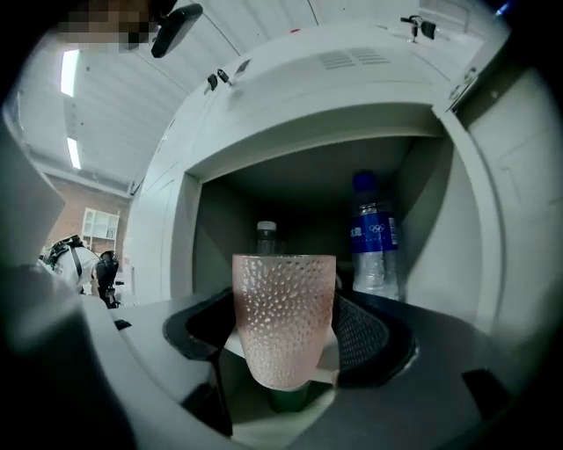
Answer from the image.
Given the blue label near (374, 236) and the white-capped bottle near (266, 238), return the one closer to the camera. the blue label
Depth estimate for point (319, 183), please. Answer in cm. 20.2 centimeters
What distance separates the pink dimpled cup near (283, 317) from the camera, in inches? 2.7 inches
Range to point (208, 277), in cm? 16.0 centimeters
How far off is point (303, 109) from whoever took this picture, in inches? 3.1 inches
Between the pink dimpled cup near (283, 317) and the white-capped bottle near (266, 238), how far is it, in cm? 18.7 centimeters
